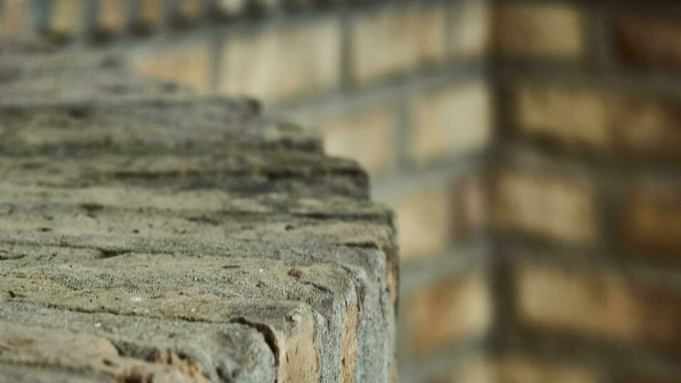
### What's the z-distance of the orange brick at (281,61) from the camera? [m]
Roughly 2.705 m.

